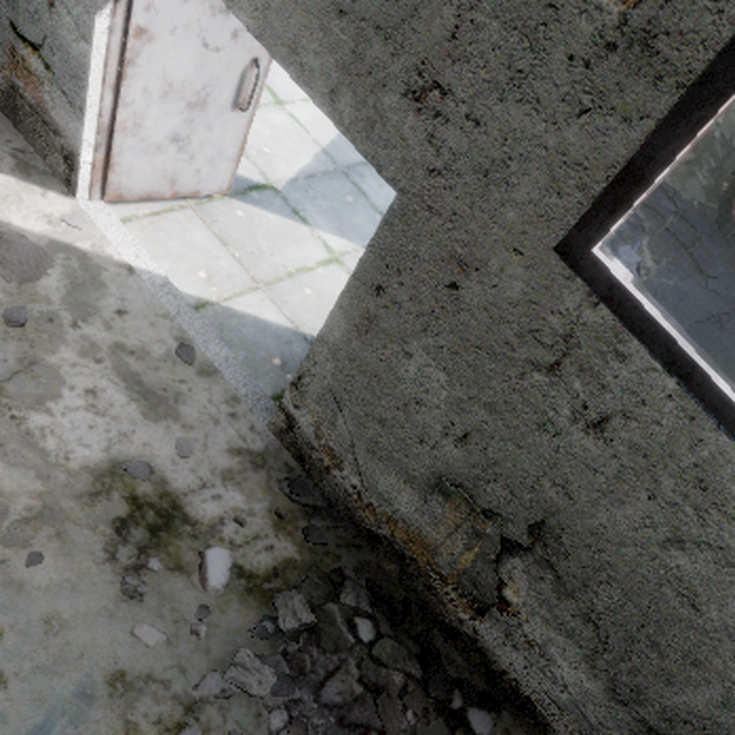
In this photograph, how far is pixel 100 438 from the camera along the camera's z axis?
451 centimetres

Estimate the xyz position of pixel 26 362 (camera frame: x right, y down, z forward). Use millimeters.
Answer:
(-2279, 9, 4635)

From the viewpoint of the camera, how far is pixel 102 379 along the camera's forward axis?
15.8ft

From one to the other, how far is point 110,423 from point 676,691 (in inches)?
153

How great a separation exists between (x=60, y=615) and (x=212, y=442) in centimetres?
157

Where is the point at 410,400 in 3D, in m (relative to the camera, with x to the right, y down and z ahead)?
(0.26, 0.23, 4.06)

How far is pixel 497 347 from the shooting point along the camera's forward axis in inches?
139

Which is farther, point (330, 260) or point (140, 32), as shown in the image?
point (330, 260)

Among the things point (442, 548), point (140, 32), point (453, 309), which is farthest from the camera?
point (140, 32)

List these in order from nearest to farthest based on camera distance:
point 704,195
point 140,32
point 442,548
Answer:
point 442,548, point 140,32, point 704,195

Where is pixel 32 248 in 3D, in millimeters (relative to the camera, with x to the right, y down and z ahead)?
(-2456, -815, 5240)

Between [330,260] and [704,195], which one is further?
[704,195]

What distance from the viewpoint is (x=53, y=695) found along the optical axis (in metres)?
3.43

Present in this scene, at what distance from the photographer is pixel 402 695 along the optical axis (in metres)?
4.00

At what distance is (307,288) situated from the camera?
6431 mm

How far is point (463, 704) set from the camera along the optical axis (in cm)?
435

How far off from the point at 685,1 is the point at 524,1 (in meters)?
0.62

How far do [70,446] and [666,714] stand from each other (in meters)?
4.00

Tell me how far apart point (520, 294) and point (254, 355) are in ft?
9.39

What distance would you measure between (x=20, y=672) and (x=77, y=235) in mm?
3349

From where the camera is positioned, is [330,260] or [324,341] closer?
[324,341]

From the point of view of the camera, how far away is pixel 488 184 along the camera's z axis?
10.8 ft

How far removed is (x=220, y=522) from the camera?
4.48 m
